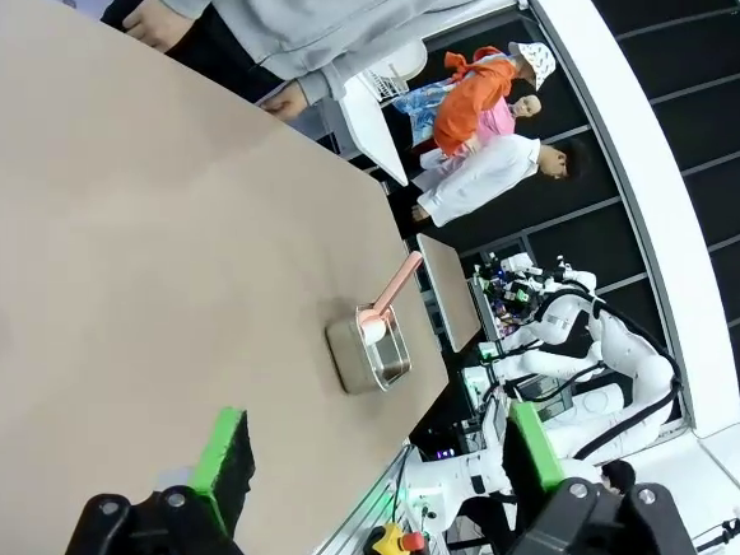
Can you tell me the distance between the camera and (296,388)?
0.52 meters

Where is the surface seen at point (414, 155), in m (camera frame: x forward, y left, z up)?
(2.269, -0.223, 0.613)

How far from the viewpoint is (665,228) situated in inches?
149.65

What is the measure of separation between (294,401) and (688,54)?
5.28 m

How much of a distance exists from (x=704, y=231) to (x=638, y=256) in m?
0.76

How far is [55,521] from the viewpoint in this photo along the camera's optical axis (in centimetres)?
20.2

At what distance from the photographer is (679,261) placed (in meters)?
3.75

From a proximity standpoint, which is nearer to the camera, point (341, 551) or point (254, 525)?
point (254, 525)

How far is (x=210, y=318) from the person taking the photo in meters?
0.42

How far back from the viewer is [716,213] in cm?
361.9

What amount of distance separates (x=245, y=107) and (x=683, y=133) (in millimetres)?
4666

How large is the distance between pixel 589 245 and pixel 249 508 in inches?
175.78

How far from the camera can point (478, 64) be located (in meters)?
1.94

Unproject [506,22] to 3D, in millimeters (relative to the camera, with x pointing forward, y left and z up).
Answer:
(4421, -1494, 2824)

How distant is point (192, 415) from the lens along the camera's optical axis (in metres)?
0.35

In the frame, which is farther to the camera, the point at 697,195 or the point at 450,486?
the point at 697,195

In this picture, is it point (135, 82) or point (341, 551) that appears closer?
point (135, 82)

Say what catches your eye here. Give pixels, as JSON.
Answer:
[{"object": "pan", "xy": [371, 350]}]
